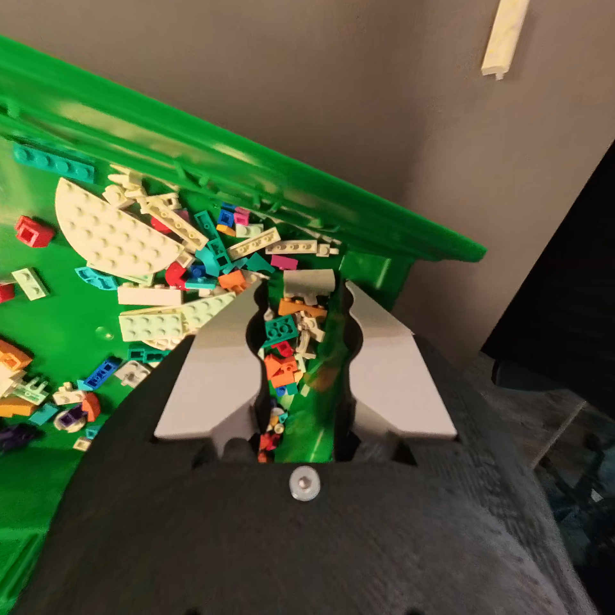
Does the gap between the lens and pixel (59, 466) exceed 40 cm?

no

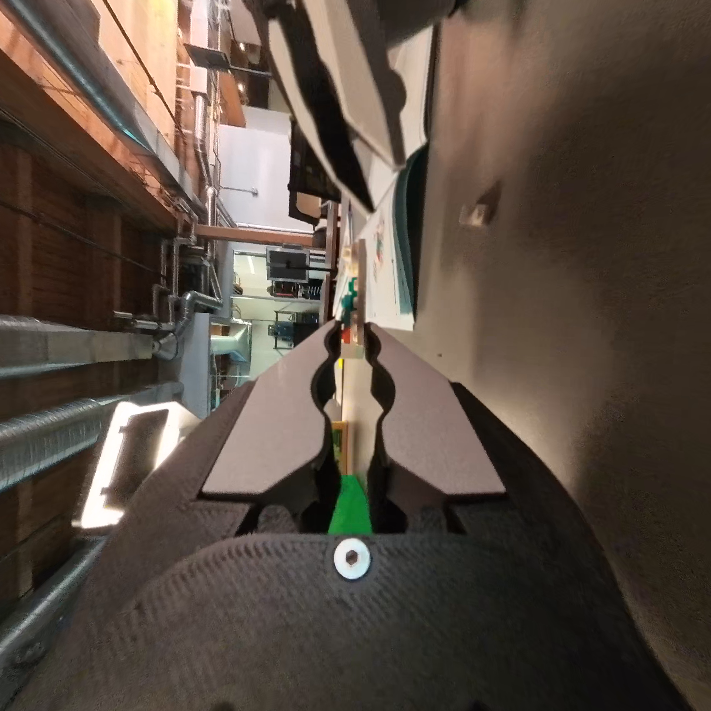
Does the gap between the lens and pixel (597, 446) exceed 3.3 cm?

yes

